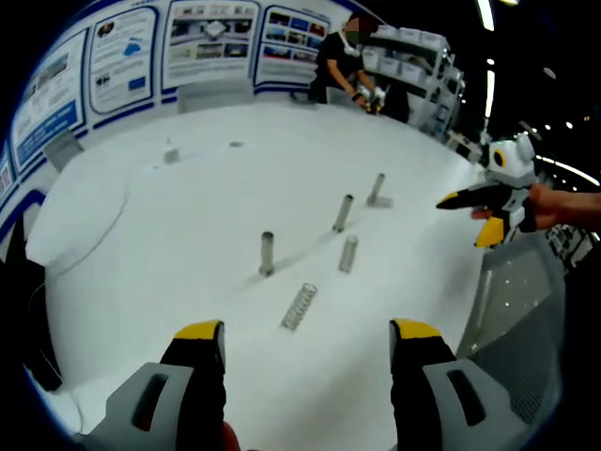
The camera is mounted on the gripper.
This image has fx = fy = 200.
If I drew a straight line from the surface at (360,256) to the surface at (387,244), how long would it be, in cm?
5.9 centimeters
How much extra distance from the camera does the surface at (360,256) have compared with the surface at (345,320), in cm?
6.6 centimeters
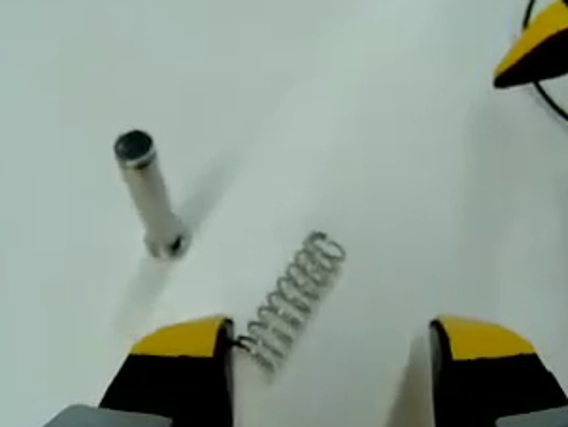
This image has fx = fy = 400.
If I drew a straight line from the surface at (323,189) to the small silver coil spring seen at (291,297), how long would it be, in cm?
4.9 centimeters
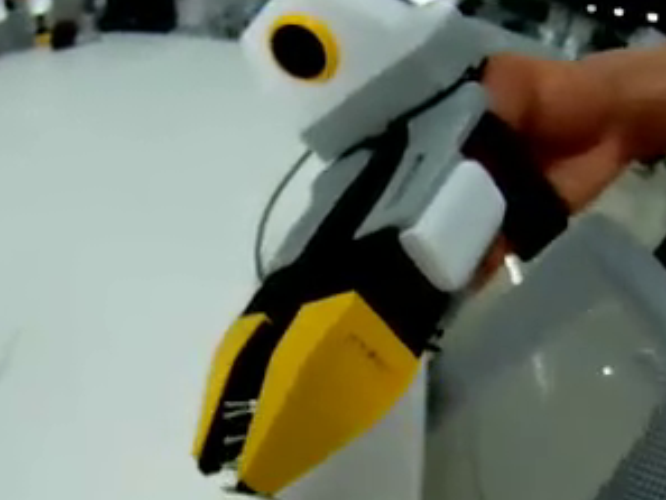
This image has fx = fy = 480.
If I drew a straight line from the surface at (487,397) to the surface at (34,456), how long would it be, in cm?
27.1 centimeters
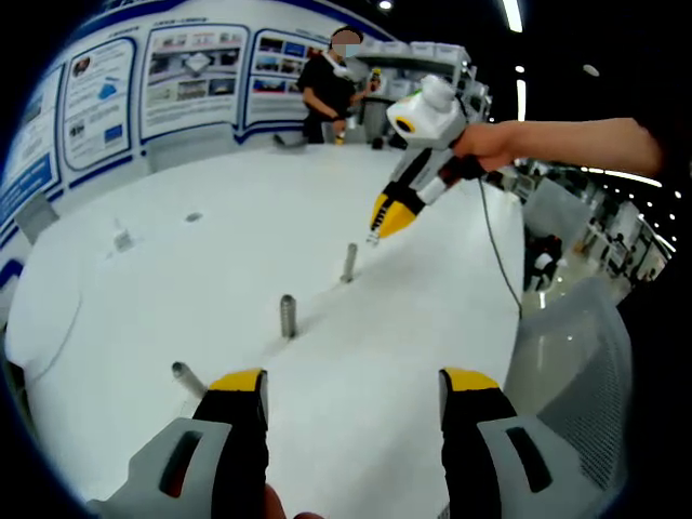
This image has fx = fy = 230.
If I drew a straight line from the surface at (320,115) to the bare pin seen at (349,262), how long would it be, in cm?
138.4 centimeters
